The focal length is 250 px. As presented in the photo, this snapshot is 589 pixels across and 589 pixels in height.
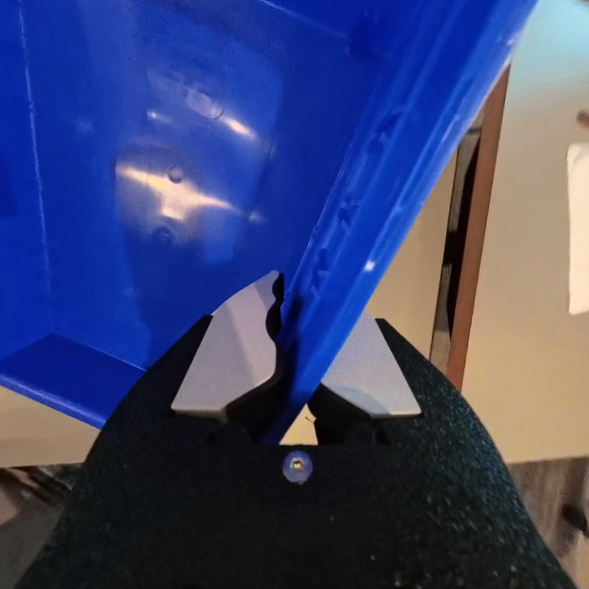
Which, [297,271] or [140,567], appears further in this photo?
[297,271]

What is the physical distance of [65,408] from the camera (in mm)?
181

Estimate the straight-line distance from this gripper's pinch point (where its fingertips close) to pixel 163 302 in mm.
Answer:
111

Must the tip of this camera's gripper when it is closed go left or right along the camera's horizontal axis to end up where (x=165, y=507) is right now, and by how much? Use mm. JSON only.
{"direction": "left", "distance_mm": 23}

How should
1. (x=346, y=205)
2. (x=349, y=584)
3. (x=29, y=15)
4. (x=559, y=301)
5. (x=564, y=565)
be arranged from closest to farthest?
1. (x=349, y=584)
2. (x=346, y=205)
3. (x=29, y=15)
4. (x=559, y=301)
5. (x=564, y=565)

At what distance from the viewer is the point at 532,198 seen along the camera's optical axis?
1.288 ft

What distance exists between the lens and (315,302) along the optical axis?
8.5cm

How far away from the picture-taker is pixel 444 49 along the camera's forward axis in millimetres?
61

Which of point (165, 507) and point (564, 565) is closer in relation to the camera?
point (165, 507)

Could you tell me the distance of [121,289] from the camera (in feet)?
0.626

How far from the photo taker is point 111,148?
15.5 centimetres

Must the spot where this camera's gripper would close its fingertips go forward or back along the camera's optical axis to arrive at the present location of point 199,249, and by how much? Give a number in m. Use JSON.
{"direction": "forward", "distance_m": 0.026}

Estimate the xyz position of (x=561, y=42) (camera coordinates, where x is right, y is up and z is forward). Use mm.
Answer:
(416, 393, 384)

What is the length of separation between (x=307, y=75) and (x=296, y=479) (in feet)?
0.556

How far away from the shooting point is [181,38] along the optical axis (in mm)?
130

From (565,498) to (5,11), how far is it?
2.913 m

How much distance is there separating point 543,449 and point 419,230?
1.474 feet

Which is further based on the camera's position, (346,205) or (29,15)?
(29,15)

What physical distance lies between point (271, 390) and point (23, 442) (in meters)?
0.438

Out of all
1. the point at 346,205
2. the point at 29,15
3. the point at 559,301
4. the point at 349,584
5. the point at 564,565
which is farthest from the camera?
the point at 564,565

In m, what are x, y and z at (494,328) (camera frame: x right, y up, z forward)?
(0.319, -0.054, 0.395)

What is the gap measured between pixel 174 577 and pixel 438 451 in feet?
0.178

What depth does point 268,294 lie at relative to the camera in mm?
109

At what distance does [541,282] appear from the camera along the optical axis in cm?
41.2

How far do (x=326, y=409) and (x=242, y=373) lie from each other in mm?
27

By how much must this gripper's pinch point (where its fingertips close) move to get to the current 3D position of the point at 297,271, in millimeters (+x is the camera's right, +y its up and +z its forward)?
(1, 5, 20)

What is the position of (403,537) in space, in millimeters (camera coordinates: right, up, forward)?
(18, -40, 41)
